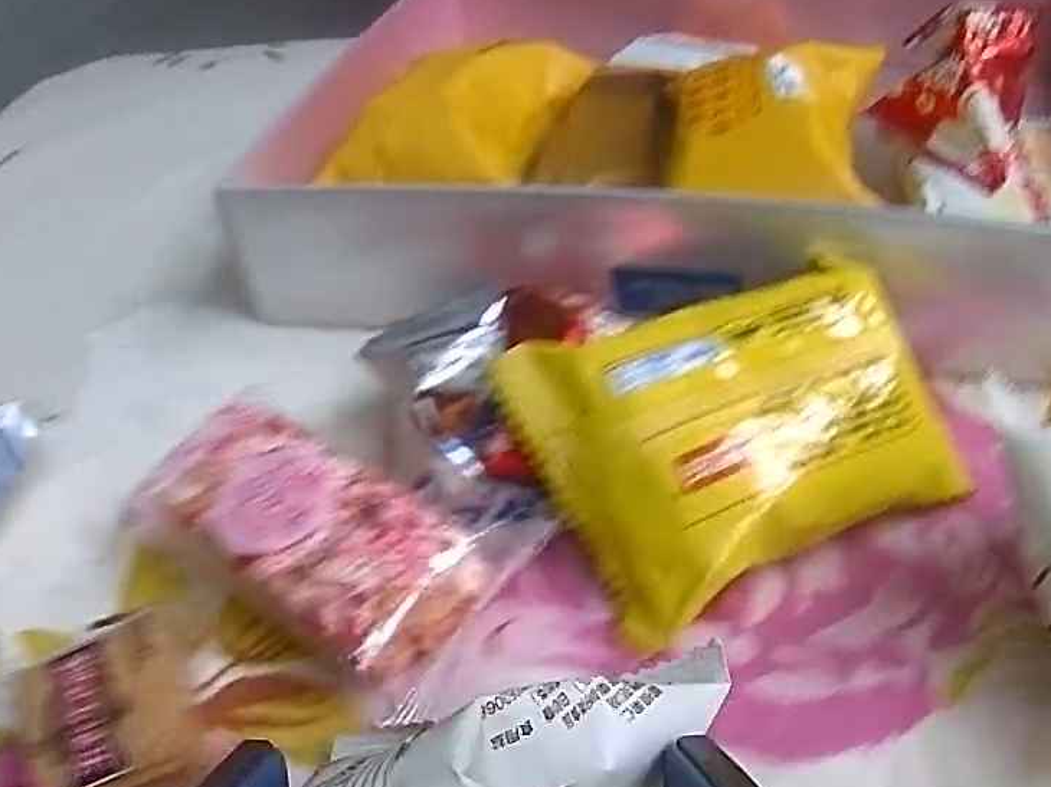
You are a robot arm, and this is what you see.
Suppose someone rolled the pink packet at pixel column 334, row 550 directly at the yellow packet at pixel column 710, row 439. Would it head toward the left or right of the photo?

right

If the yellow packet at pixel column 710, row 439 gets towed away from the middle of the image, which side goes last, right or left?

left

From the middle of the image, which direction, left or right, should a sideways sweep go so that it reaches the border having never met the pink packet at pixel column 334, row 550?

right

